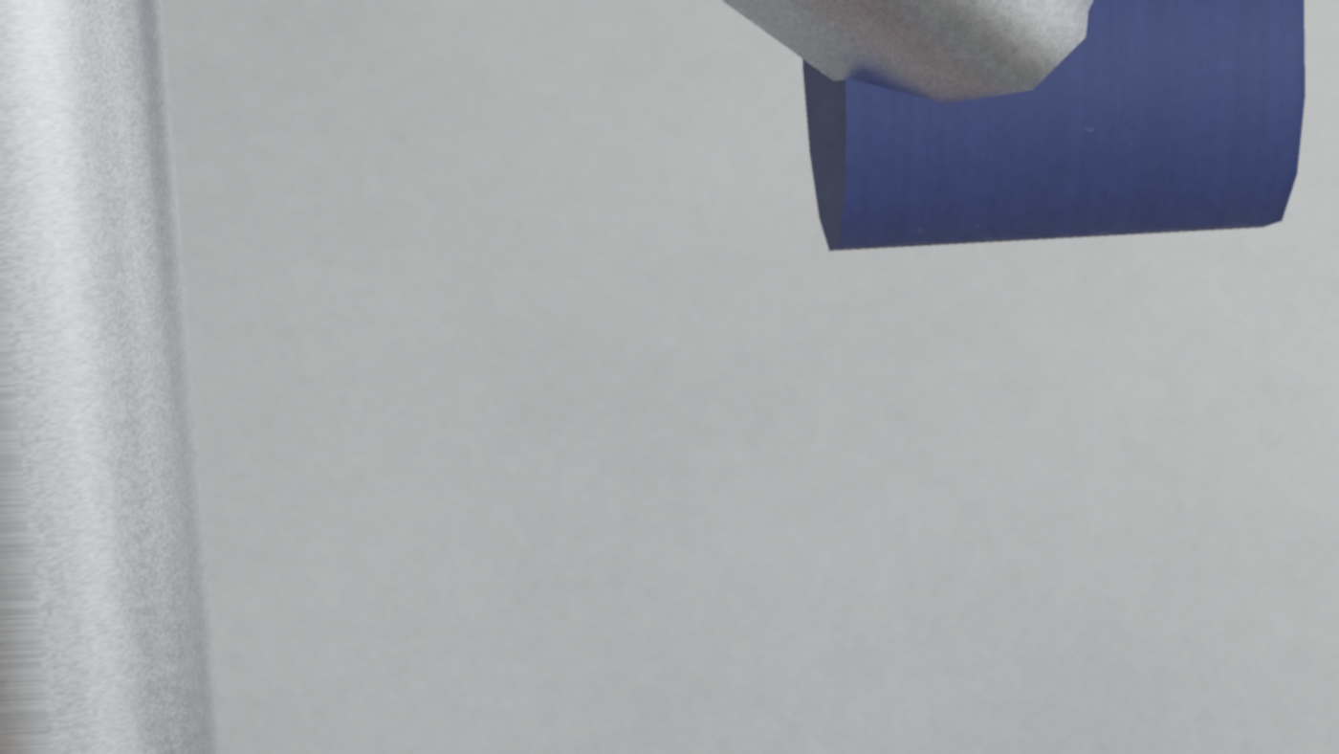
[request] Depth reading at the spot at 850,356? Roughly is fine. Answer in a sentence.
[reply] The image puts the spot at 850,356 at a depth of 84 cm.
[request] The spot at 108,263 closer than 80 cm to the lens?
[reply] Yes.
[request] Compute the depth of the spot at 13,177 in camera coordinates. Roughly is fine. Answer in a sentence.
[reply] The range from the camera to the spot at 13,177 is 45 cm.
[request] Tell me if the spot at 1162,568 is nearer to the camera than 56 cm.
[reply] No.
[request] What's the z-distance of the spot at 742,289 from the camera? Roughly is fine. Answer in a sentence.
[reply] The z-distance from the camera to the spot at 742,289 is 86 cm.
[request] Is the spot at 1046,220 less than 76 cm away from where the picture was taken?
[reply] Yes.
[request] how far between the spot at 13,177 and the spot at 1046,220
Roughly is fine. Answer in a sentence.
[reply] Taking depth into account, the spot at 13,177 and the spot at 1046,220 are 18 cm apart.
